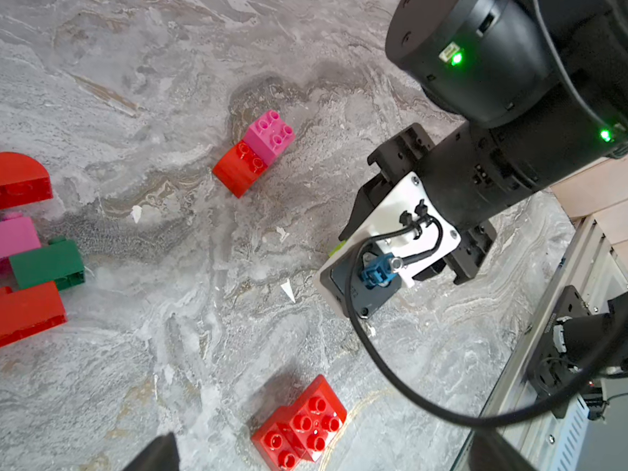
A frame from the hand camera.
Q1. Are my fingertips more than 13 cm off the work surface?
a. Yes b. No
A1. a

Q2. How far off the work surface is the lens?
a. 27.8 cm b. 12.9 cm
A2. a

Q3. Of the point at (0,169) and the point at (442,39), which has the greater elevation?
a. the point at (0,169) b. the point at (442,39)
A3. b

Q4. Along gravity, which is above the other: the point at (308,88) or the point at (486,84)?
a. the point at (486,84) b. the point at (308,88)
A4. a

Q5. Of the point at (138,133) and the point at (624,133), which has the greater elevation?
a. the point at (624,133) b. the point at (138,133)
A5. a

